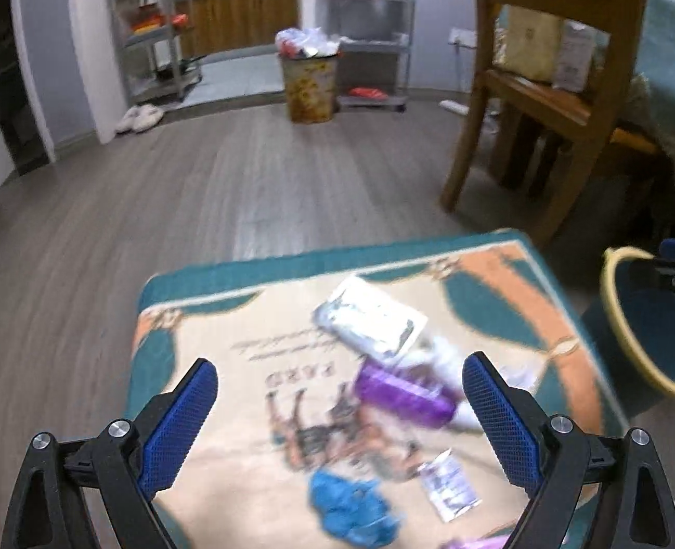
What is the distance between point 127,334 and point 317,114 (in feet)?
3.456

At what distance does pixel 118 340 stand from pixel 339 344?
0.528m

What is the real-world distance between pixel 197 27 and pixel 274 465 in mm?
3417

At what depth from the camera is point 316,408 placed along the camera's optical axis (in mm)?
264

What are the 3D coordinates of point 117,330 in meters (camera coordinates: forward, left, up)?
(0.563, 0.474, -0.121)

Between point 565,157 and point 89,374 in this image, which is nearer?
point 89,374

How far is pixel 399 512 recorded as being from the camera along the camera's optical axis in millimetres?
200

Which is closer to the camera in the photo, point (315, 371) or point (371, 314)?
point (315, 371)

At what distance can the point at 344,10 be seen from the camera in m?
1.033

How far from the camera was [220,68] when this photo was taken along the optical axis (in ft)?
7.164

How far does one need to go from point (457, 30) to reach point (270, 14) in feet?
6.634

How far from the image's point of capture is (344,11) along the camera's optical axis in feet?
3.407

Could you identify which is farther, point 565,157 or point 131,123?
point 131,123

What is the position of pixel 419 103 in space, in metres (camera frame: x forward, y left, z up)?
(1.429, -0.417, 0.872)

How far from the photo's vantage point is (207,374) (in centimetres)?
10.0

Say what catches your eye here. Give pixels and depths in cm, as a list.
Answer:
- full patterned waste bin (308, 79): 105.0 cm
- blue crumpled scrap (352, 509): 18.6 cm
- wooden chair (544, 85): 43.8 cm
- silver blister pack (370, 324): 31.0 cm
- purple wrapper (401, 394): 24.7 cm
- small sachet (448, 485): 21.2 cm

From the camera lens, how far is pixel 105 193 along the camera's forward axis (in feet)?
3.028

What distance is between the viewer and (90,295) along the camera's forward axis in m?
0.622
